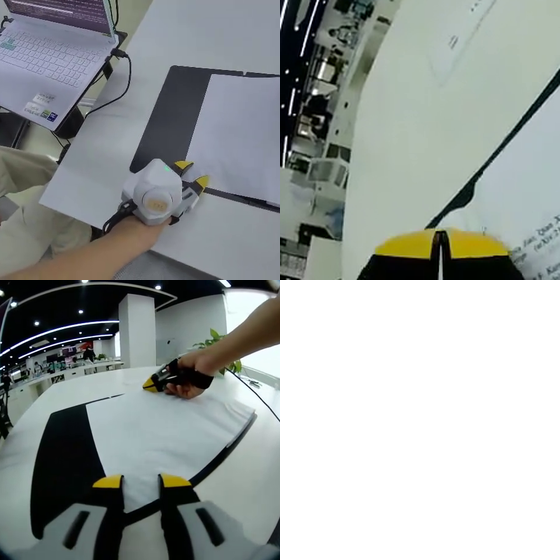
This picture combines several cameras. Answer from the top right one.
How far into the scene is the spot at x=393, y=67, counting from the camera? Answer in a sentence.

The distance from the camera to the spot at x=393, y=67 is 19.5 inches.

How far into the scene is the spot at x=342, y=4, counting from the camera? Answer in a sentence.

The distance from the camera to the spot at x=342, y=4 is 190.4 inches.

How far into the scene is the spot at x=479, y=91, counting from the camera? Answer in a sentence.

The distance from the camera to the spot at x=479, y=91 is 6.8 inches.

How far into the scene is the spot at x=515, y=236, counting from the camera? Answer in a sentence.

The distance from the camera to the spot at x=515, y=236 is 3.8 inches.

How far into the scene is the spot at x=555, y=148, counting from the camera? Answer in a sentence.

The distance from the camera to the spot at x=555, y=148 is 3.6 inches.

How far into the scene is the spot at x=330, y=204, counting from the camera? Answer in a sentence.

The distance from the camera to the spot at x=330, y=204 is 144.9 inches.

